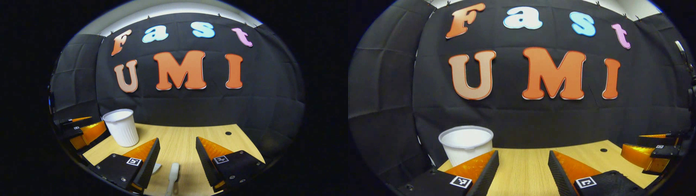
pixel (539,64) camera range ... 0.383 meters.
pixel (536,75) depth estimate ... 0.389 meters.
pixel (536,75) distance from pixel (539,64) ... 0.045 meters.
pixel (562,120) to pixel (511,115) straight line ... 0.194 meters.
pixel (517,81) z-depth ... 0.401 meters.
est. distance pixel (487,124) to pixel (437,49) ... 0.444 meters.
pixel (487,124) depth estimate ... 0.427 meters.
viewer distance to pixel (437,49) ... 0.387 meters.
